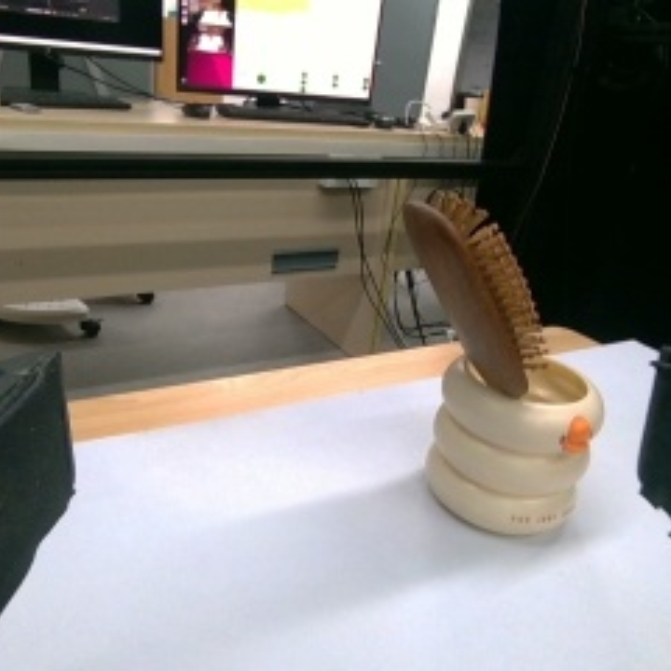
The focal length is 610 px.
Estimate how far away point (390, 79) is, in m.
4.843
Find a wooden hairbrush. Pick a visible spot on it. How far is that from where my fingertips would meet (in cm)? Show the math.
Where the fingertips would meet: pixel (340, 375), depth ≈ 11.4 cm
Wooden hairbrush: pixel (459, 244), depth ≈ 31.1 cm
Forward = object depth - fingertip depth = 31.1 - 11.4 = 19.7 cm
Right of the fingertips ≈ 7.8 cm
Down from the fingertips ≈ -5.4 cm
Distance = √(forward² + right² + down²) = √(19.7² + 7.8² + (-5.4)²) = 21.9 cm
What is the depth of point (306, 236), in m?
1.685
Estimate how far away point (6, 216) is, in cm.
132.7
